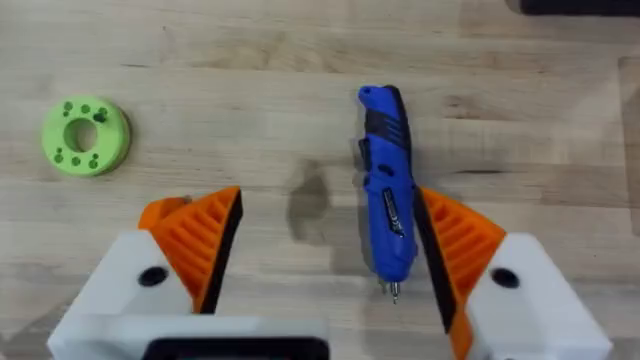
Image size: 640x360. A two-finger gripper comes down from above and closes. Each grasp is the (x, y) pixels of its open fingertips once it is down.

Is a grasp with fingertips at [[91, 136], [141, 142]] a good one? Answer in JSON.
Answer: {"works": true}

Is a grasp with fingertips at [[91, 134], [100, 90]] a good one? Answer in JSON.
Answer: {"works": true}

